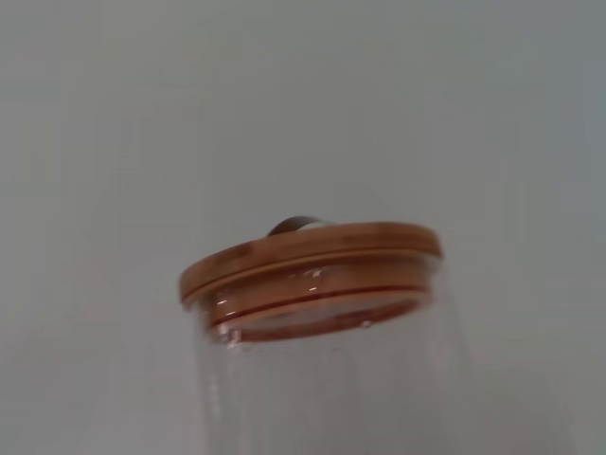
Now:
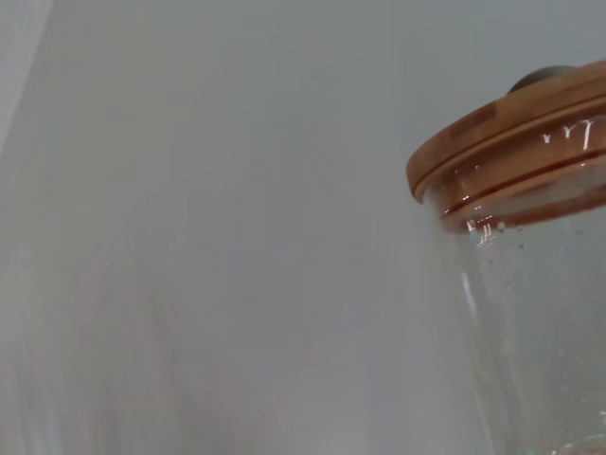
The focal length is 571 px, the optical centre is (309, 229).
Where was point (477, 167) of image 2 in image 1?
[237, 290]
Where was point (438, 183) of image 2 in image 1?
[204, 299]
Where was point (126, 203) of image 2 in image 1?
out of view
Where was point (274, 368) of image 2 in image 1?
out of view
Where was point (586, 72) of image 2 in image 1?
[319, 232]
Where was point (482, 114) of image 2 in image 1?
[242, 249]
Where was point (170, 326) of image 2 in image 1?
out of view
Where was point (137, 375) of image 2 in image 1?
out of view
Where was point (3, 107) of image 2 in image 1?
out of view
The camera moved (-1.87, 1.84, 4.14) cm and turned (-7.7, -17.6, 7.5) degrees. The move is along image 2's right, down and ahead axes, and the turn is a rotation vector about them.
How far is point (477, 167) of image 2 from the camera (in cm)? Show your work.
Same point in image 1: (237, 290)
Lens distortion: small
Without the rotation = (237, 290) rotated by (7.7, 17.6, -7.5) degrees = (417, 210)
Parallax in x = 417 - 477 = -60 px
Pixels from centre = 417 - 309 = 108 px
Depth = (focal length * move right - pixels from centre * move ahead) / parallax = (571 * (-1.87) - 108 * 4.14) / (-60) = (-1067.77 - 447.12) / (-60) = -1514.89 / (-60) = 25.2 cm
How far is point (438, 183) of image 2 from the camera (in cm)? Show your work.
Same point in image 1: (204, 299)
Lens distortion: small
Without the rotation = (204, 299) rotated by (7.7, 17.6, -7.5) degrees = (386, 223)
Parallax in x = 386 - 438 = -52 px
Pixels from centre = 386 - 309 = 77 px
Depth = (focal length * move right - pixels from centre * move ahead) / parallax = (571 * (-1.87) - 77 * 4.14) / (-52) = (-1067.77 - 318.78) / (-52) = -1386.55 / (-52) = 26.7 cm
